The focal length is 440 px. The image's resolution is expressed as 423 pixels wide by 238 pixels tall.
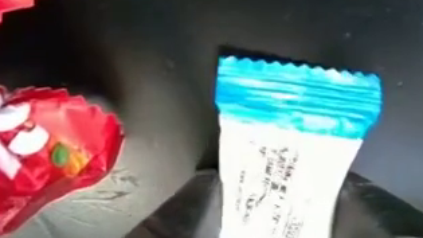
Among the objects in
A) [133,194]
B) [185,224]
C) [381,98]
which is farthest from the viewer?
[133,194]

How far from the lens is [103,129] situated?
0.088 metres

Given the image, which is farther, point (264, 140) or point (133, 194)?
point (133, 194)

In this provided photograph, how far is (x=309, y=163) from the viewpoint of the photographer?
0.295 feet

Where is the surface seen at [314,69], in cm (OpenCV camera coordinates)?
(2.1, -1.0, 8.6)

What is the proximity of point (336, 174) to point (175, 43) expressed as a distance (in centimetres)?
4.3

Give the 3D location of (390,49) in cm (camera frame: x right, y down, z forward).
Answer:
(3.7, -1.4, 8.7)

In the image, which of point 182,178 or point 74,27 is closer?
point 74,27

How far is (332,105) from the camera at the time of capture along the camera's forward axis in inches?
3.35

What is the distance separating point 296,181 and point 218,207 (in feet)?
0.067

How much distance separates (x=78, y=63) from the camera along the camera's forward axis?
93 mm

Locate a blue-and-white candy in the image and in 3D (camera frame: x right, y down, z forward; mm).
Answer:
(287, 207), at (17, 19, 95)

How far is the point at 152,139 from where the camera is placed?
0.104 meters

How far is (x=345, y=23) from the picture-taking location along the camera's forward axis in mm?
84

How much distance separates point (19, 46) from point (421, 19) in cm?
8.1

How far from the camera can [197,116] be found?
3.90 inches

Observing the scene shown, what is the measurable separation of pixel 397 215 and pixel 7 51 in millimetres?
83

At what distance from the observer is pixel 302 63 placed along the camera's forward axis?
0.089 meters
